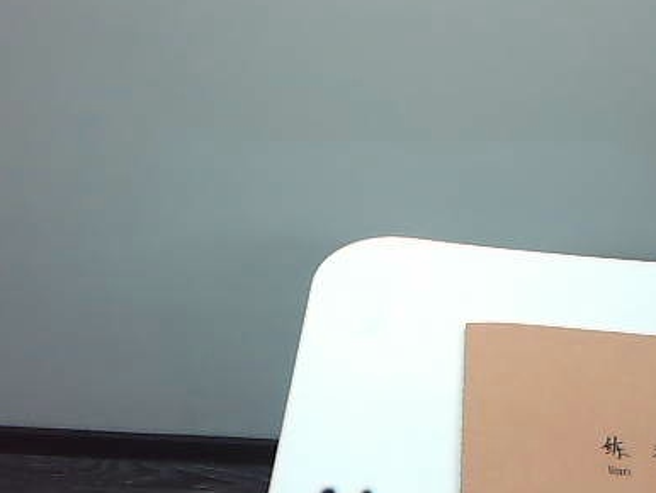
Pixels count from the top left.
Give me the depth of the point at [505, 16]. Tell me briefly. 71.6 centimeters.
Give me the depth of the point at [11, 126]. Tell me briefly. 87.3 centimeters.
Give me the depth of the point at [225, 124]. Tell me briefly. 83.5 centimeters.
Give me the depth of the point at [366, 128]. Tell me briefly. 81.5 centimeters.
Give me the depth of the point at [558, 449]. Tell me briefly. 35.4 centimeters.
